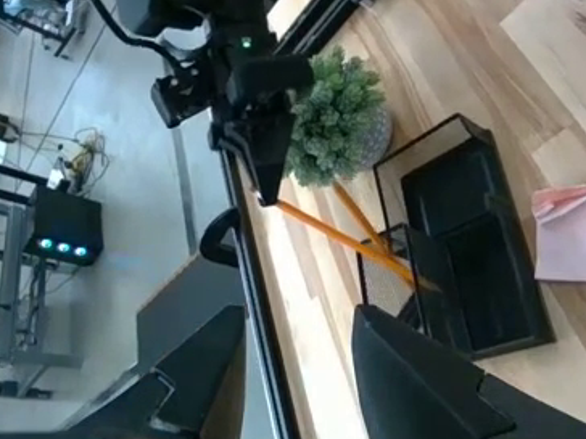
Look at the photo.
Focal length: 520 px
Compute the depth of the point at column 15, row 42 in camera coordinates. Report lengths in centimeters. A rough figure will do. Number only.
584
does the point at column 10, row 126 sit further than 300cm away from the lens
yes
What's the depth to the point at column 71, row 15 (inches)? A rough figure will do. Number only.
230
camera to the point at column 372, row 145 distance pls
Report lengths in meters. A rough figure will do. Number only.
0.58
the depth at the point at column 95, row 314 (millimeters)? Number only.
3575
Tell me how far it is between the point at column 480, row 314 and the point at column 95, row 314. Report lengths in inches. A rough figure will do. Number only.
139
